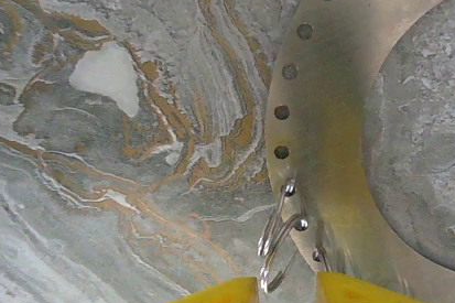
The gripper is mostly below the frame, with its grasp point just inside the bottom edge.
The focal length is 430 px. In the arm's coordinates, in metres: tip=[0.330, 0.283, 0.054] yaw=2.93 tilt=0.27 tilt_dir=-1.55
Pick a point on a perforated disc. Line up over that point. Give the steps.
Perforated disc: at (337, 88)
Going straight down, the gripper lands at: (294, 228)
Error right in the image: about 0.013 m
Error up in the image: about 0.042 m
Image right, in the arm's axes = (cos(yaw), sin(yaw)) = (cos(2.93), sin(2.93)) = (-0.978, 0.210)
Image up, in the arm's axes = (-sin(yaw), cos(yaw)) = (-0.210, -0.978)
Move = error right * image right + error up * image up = 0.013 * (-0.978, 0.210) + 0.042 * (-0.210, -0.978) = (-0.022, -0.038) m
Target = tip + move = (0.330, 0.283) + (-0.022, -0.038) = (0.308, 0.245) m
Length of the move = sqrt((-0.022)^2 + (-0.038)^2) = 0.044 m
Lined up before the move (within 0.02 m)? 0.044 >= 0.02, so no
